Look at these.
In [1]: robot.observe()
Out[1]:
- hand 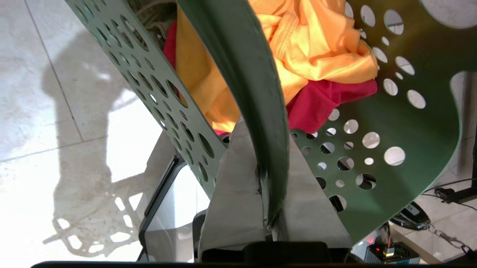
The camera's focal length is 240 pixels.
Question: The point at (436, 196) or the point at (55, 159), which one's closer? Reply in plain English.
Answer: The point at (55, 159).

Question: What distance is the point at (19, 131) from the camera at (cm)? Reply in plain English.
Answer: Roughly 57.1 centimeters from the viewpoint.

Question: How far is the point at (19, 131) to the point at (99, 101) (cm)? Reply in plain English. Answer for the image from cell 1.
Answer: Roughly 19.2 centimeters in a straight line.

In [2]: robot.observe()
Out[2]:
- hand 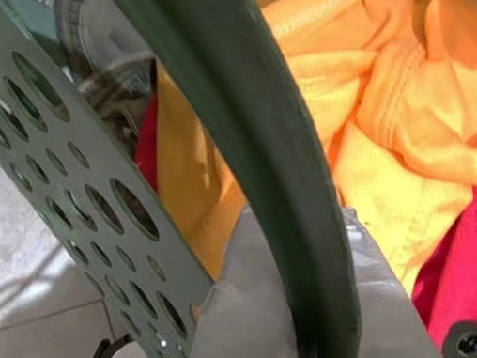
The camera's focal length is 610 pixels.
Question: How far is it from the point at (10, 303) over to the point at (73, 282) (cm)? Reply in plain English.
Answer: 7.8 centimeters or so.

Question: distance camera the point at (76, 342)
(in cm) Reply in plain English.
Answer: That's 73.4 centimeters.

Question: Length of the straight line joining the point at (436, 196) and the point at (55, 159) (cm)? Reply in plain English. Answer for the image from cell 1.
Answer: Around 119.1 centimeters.

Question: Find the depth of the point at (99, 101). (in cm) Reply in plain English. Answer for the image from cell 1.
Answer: 59.8 centimeters.

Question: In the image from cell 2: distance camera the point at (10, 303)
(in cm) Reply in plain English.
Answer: Somewhere near 72.6 centimeters.

